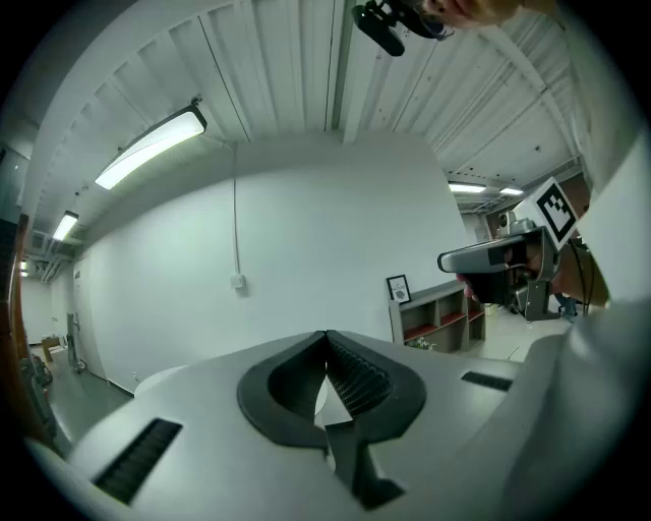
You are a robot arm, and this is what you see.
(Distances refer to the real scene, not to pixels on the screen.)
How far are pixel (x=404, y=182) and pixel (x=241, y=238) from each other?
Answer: About 142.8 cm.
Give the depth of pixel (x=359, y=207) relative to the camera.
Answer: About 112.8 cm.
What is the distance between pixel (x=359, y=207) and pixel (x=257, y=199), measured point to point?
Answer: About 78.6 cm.
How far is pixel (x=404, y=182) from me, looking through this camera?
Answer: About 119.7 cm.
